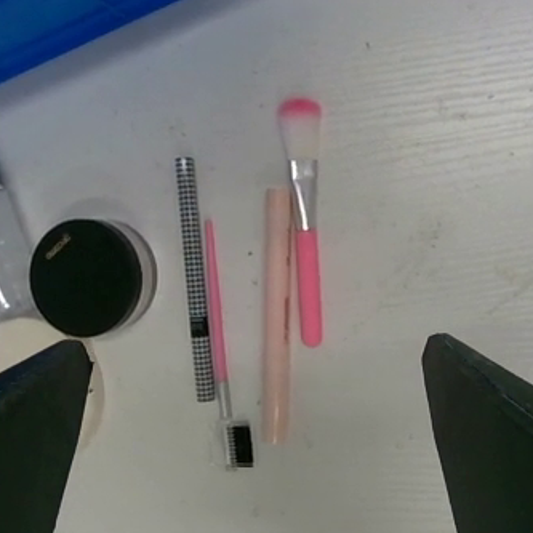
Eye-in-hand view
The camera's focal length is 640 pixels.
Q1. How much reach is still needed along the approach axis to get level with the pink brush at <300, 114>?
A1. About 7.0 inches

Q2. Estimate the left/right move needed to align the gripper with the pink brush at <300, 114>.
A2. 0.7 inches right

